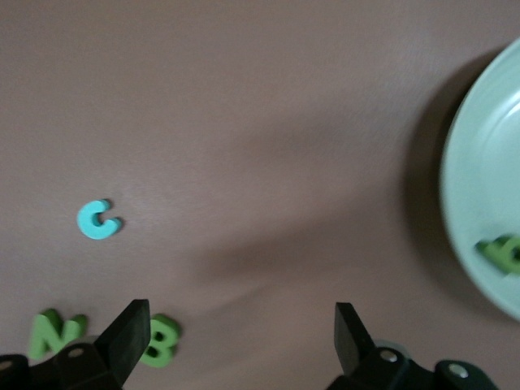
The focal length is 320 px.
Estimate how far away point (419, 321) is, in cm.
22.1
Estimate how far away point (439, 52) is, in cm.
20.7
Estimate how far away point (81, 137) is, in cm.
20.5
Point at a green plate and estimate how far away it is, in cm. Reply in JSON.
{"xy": [481, 160], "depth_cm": 20.6}
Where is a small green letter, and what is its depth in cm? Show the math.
Pixel: (158, 355)
Endpoints: (154, 366), (168, 318)
Size in pixels = √((168 - 154)² + (366 - 318)²) = 50 px
Real size ≈ 3.4 cm
Depth = focal length × real size / size in pixels = 320 × 3.4 / 50 = 21.8 cm
